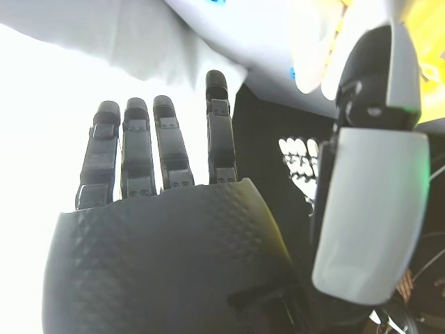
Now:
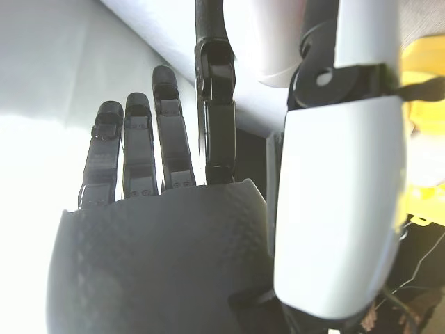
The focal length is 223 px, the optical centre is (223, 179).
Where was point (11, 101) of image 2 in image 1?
[82, 52]
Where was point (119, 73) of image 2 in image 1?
[153, 36]
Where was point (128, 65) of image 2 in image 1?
[159, 31]
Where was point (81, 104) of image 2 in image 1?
[127, 58]
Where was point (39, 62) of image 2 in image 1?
[99, 24]
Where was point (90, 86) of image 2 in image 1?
[133, 45]
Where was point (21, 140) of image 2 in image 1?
[88, 82]
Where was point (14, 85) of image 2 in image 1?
[84, 40]
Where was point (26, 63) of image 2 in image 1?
[91, 25]
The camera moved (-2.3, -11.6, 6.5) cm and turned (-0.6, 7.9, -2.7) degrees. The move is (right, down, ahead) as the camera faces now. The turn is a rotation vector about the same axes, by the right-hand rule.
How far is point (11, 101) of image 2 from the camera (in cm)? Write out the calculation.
In image 1: (82, 52)
Lens distortion: too large to triangulate
Depth ≈ 19.9 cm
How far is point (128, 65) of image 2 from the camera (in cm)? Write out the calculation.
In image 1: (159, 31)
Lens distortion: too large to triangulate
Depth ≈ 28.7 cm
